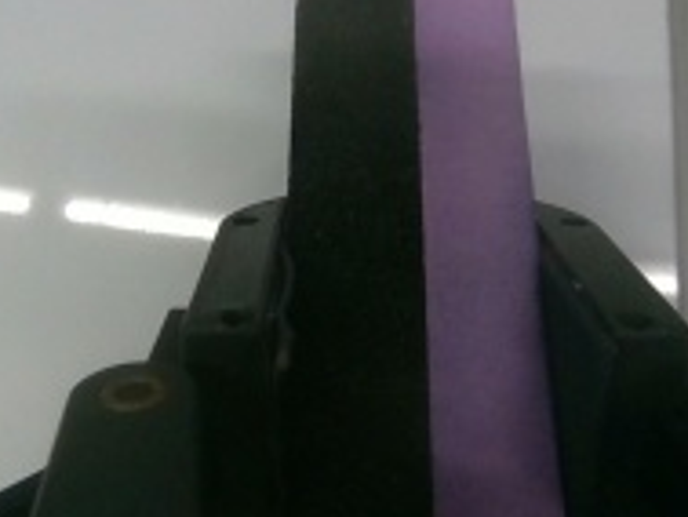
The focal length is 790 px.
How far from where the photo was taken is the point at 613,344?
0.235 ft

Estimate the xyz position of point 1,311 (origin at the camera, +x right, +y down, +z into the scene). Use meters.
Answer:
(-0.063, 0.010, 0.145)

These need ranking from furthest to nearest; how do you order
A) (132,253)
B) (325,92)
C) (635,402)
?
(132,253), (325,92), (635,402)

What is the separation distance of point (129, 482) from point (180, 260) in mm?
90

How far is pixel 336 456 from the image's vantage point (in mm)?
83

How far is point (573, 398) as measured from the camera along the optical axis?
0.266 feet

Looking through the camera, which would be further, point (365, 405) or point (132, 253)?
point (132, 253)

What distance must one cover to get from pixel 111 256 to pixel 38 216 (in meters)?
0.018

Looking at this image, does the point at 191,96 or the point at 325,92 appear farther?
the point at 191,96

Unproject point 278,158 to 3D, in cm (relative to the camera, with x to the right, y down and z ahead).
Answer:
(-1.3, -2.0, 15.3)

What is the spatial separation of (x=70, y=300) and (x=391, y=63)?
77 millimetres

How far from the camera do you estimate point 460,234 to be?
0.094 m

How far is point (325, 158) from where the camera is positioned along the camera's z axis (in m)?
0.097

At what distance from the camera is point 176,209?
15.1cm

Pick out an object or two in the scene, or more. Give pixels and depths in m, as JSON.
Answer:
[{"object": "eraser", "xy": [409, 318], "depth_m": 0.090}]

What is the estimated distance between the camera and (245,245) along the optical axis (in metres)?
0.089

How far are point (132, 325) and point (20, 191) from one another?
0.038 meters

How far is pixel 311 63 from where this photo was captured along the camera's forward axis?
0.106m
